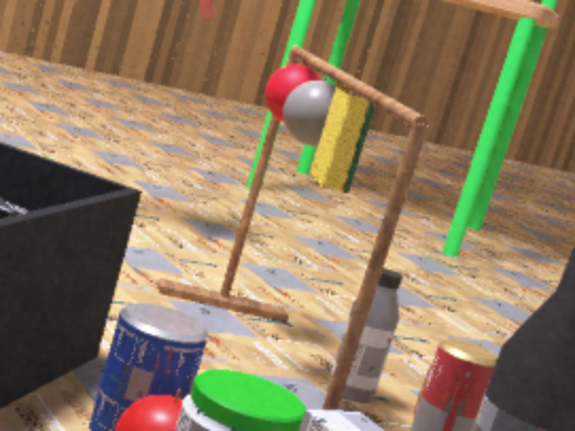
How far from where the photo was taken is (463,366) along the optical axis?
1.039m

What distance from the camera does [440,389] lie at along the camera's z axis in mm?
1049

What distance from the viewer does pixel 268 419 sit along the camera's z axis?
0.794 meters

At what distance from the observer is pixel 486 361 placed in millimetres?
1042

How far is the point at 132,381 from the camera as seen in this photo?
94.0 cm

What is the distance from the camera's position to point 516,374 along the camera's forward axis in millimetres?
852

